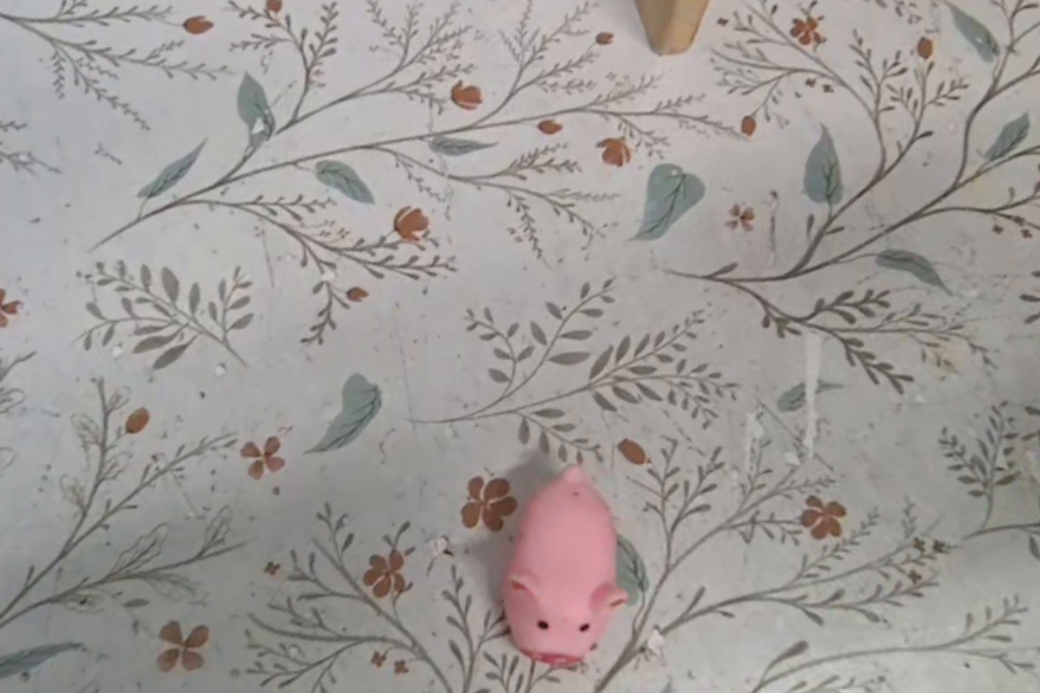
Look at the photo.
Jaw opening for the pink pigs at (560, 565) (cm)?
3.2

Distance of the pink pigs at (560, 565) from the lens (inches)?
9.9

